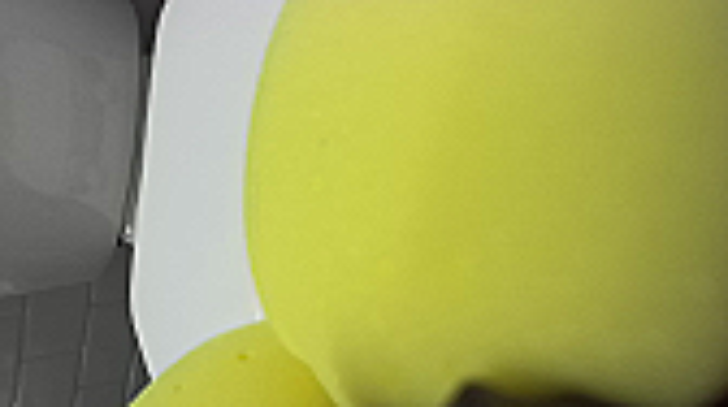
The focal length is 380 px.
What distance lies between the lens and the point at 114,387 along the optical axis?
2.331 ft

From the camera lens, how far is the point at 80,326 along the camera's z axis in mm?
631

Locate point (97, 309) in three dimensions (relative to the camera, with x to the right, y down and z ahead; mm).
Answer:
(-438, 176, 643)

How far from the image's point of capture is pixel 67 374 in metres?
0.641

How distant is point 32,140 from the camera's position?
36.1 cm

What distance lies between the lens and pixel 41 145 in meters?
0.368

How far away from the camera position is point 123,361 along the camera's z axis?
2.321 feet

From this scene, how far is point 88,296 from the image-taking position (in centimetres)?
62.6

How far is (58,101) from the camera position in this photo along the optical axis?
1.209 ft

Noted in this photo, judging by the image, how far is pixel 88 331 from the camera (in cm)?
64.4
